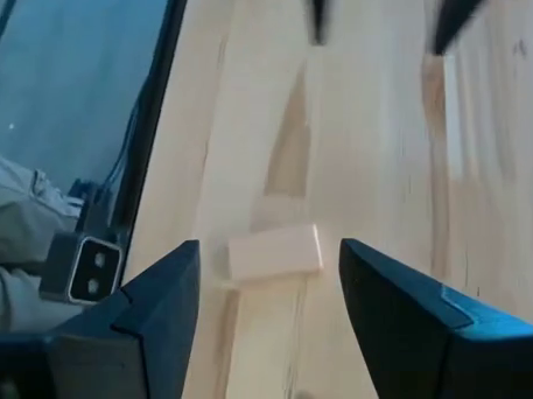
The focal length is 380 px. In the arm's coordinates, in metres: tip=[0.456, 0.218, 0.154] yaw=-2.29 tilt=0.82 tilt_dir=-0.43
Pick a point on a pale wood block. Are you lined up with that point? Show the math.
Pale wood block: at (279, 252)
Going straight down, the gripper lands at: (323, 312)
Gap right in the picture ≈ -0.025 m
Gap up in the picture ≈ 0.038 m
Picture right, in the arm's axes = (cos(yaw), sin(yaw)) = (cos(-2.29), sin(-2.29)) = (-0.659, -0.752)
Picture up, in the arm's axes = (-sin(yaw), cos(yaw)) = (0.752, -0.659)
Move = gap right × picture right + gap up × picture up = -0.025 × (-0.659, -0.752) + 0.038 × (0.752, -0.659) = (0.045, -0.006) m
New position = tip + move = (0.456, 0.218) + (0.045, -0.006) = (0.501, 0.212) m
Distance to move = √(0.045² + (-0.006)²) = 0.045 m
Lined up (within 0.02 m)? 0.045 ≥ 0.02, so no
